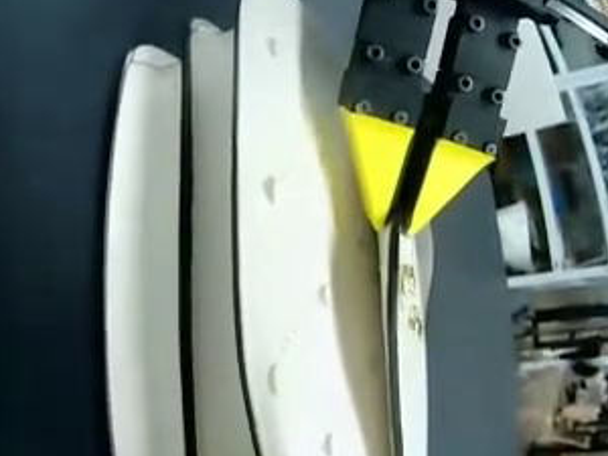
I want to know how far the spot at (51, 428) is from the camera. A rough figure will do.
Answer:
10cm
Give me the range from the camera to the spot at (392, 375). A rough figure will do.
Answer:
14cm
What is the Euclidean distance between the spot at (309, 268) and the spot at (51, 428)? A rough figure will do.
Answer:
9cm
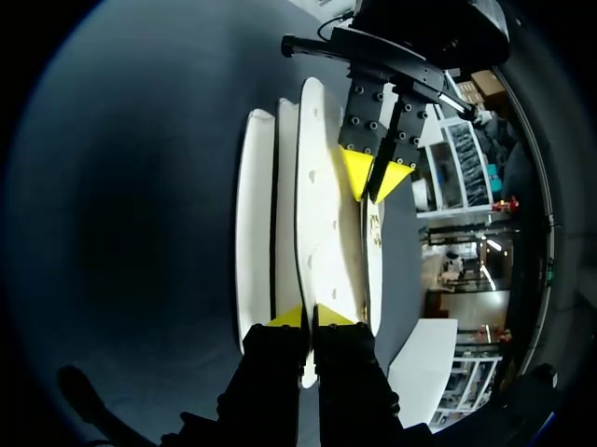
I want to know how far the spot at (452, 345) is from the camera. A rough figure will do.
Answer:
34cm
Give me the range from the camera to the spot at (248, 142). A rough figure will do.
Answer:
14cm
What is the Euclidean distance between the spot at (465, 180) and the spot at (387, 318)? A rough figure will do.
Answer:
238cm
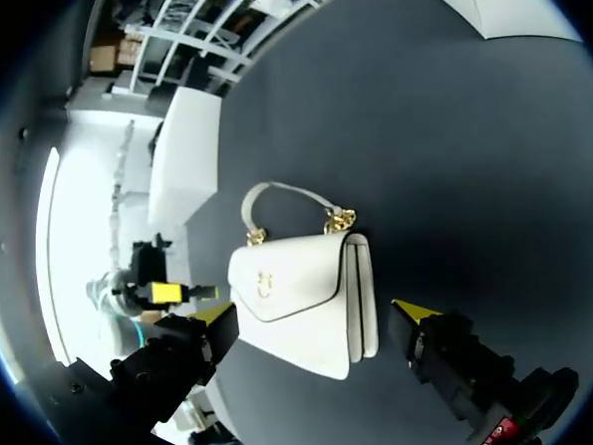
I want to know how far the spot at (186, 107) is from the camera. A rough figure will do.
Answer:
44cm
Give me the range from the camera to the spot at (302, 381). A rough figure will do.
Answer:
26cm
What is the Euclidean distance between the spot at (407, 298) and the spot at (222, 241)? A rough figure will do.
Answer:
38cm
